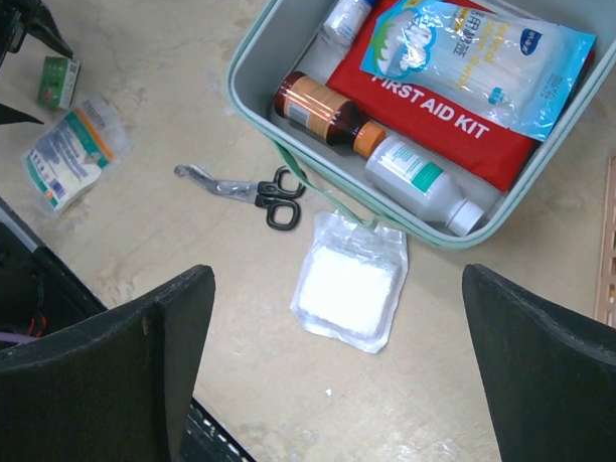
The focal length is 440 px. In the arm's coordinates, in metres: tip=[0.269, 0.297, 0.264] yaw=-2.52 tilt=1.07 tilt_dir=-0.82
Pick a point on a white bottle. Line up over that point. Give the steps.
White bottle: pixel (401, 172)
Spot straight below the gripper: (410, 287)
Offset right in the image ≈ 0.001 m
Offset up in the image ≈ 0.090 m
Image right, in the arm's axes = (cos(yaw), sin(yaw)) = (cos(-2.52), sin(-2.52)) = (-0.813, -0.582)
Image up, in the arm's axes = (-sin(yaw), cos(yaw)) = (0.582, -0.813)
Move = offset right × image right + offset up × image up = 0.001 × (-0.813, -0.582) + 0.090 × (0.582, -0.813) = (0.052, -0.074) m
New position = tip + move = (0.269, 0.297) + (0.052, -0.074) = (0.321, 0.223) m
Length of the move = √(0.052² + (-0.074)²) = 0.090 m
Lined up before moving (within 0.02 m)? 0.090 ≥ 0.02, so no
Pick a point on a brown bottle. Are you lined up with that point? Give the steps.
Brown bottle: pixel (329, 115)
Spot straight below the gripper: (410, 287)
Offset right in the image ≈ -0.058 m
Offset up in the image ≈ 0.145 m
Image right, in the arm's axes = (cos(yaw), sin(yaw)) = (cos(-2.52), sin(-2.52)) = (-0.813, -0.582)
Image up, in the arm's axes = (-sin(yaw), cos(yaw)) = (0.582, -0.813)
Move = offset right × image right + offset up × image up = -0.058 × (-0.813, -0.582) + 0.145 × (0.582, -0.813) = (0.132, -0.084) m
New position = tip + move = (0.269, 0.297) + (0.132, -0.084) = (0.401, 0.213) m
Length of the move = √(0.132² + (-0.084)²) = 0.156 m
Lined up (within 0.02 m)? 0.156 ≥ 0.02, so no
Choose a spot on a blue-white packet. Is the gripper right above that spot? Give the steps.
Blue-white packet: pixel (495, 61)
Spot straight below the gripper: (410, 287)
Offset right in the image ≈ 0.080 m
Offset up in the image ≈ 0.182 m
Image right, in the arm's axes = (cos(yaw), sin(yaw)) = (cos(-2.52), sin(-2.52)) = (-0.813, -0.582)
Image up, in the arm's axes = (-sin(yaw), cos(yaw)) = (0.582, -0.813)
Move = offset right × image right + offset up × image up = 0.080 × (-0.813, -0.582) + 0.182 × (0.582, -0.813) = (0.041, -0.195) m
New position = tip + move = (0.269, 0.297) + (0.041, -0.195) = (0.310, 0.102) m
Length of the move = √(0.041² + (-0.195)²) = 0.199 m
Lined up (within 0.02 m)? 0.199 ≥ 0.02, so no
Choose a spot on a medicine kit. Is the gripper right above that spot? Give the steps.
Medicine kit: pixel (587, 4)
Spot straight below the gripper: (410, 287)
Offset right in the image ≈ 0.147 m
Offset up in the image ≈ 0.211 m
Image right, in the arm's axes = (cos(yaw), sin(yaw)) = (cos(-2.52), sin(-2.52)) = (-0.813, -0.582)
Image up, in the arm's axes = (-sin(yaw), cos(yaw)) = (0.582, -0.813)
Move = offset right × image right + offset up × image up = 0.147 × (-0.813, -0.582) + 0.211 × (0.582, -0.813) = (0.003, -0.257) m
New position = tip + move = (0.269, 0.297) + (0.003, -0.257) = (0.272, 0.040) m
Length of the move = √(0.003² + (-0.257)²) = 0.257 m
Lined up (within 0.02 m)? 0.257 ≥ 0.02, so no
